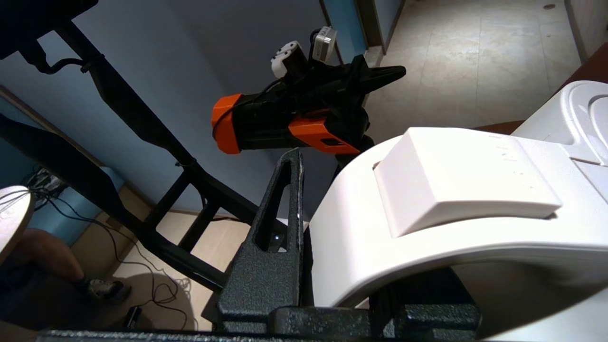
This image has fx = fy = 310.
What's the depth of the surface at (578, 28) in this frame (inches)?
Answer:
approximately 63.3 inches
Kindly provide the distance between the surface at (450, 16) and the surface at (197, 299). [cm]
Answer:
approximately 257.5 centimeters
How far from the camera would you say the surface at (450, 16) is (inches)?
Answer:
approximately 93.1 inches
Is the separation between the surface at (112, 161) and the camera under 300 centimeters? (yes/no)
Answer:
yes
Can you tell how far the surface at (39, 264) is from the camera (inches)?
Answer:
approximately 54.8 inches
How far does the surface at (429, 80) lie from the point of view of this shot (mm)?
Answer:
approximately 1878 millimeters
